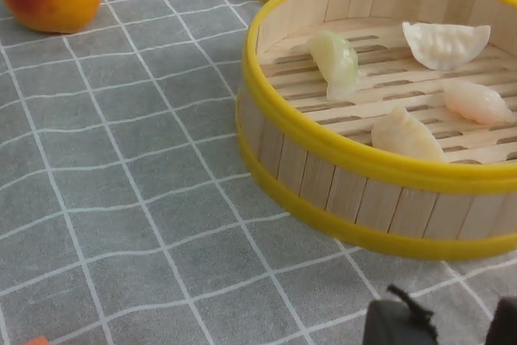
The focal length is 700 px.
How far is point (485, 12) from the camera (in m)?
0.49
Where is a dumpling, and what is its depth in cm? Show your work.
Position in the image: (445, 44)
Endpoints: (409, 45), (483, 48)
Apparent size = √((483 - 409)² + (48 - 45)²) = 74 px
Real size ≈ 4.8 cm
Distance = focal length × real size / apparent size = 700 × 4.8 / 74 = 45.4 cm
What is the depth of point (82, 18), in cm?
54.2
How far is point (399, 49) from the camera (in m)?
0.50
